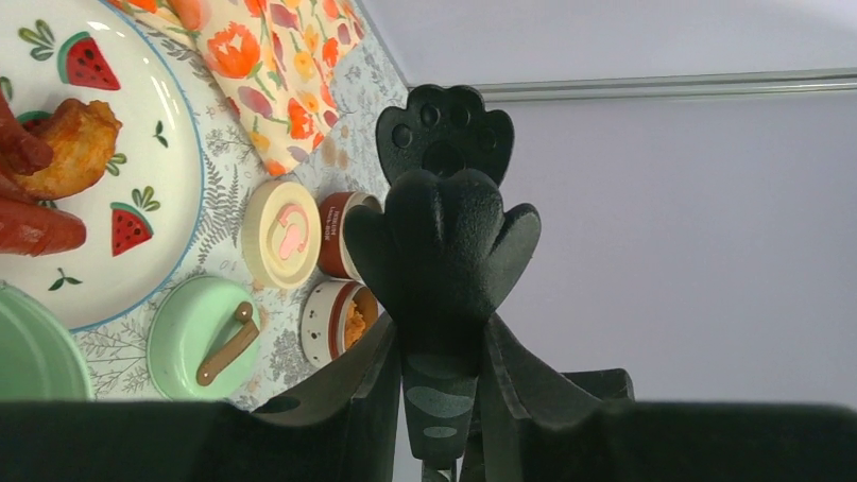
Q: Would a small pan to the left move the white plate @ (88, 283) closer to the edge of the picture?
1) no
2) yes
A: 1
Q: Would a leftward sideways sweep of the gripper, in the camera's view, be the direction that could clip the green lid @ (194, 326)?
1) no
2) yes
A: 2
